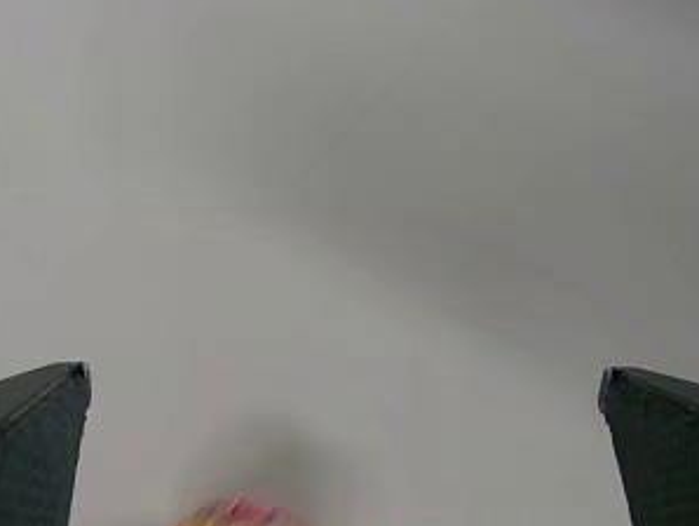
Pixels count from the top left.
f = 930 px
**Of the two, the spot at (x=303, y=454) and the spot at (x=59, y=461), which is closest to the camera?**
The spot at (x=59, y=461).

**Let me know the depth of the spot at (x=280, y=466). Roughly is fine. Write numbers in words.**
Seven inches.

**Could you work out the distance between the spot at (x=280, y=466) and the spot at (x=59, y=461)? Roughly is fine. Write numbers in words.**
Three inches.

